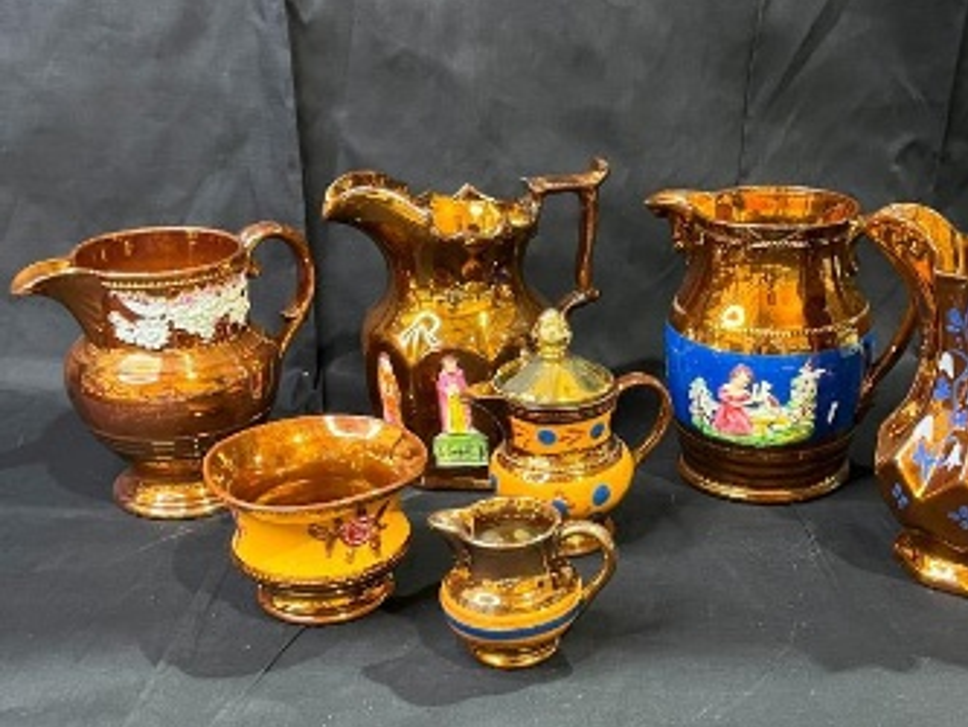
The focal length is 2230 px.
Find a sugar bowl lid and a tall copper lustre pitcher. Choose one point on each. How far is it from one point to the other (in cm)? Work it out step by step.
Sugar bowl lid: pixel (553, 370), depth ≈ 117.2 cm
Tall copper lustre pitcher: pixel (454, 300), depth ≈ 124.6 cm
Offset in the image plane ≈ 7.1 cm
Depth offset = 124.6 - 117.2 = 7.4 cm
Distance = √(offset in the image plane² + depth offset²) = √(7.1² + 7.4²) = 10.3 cm
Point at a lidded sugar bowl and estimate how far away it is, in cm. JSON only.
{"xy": [565, 426], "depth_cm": 116.7}
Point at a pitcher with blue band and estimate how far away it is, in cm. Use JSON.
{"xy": [768, 338], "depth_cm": 122.3}
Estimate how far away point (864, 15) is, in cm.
136.3
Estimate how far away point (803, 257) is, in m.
1.221
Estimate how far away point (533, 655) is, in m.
1.101
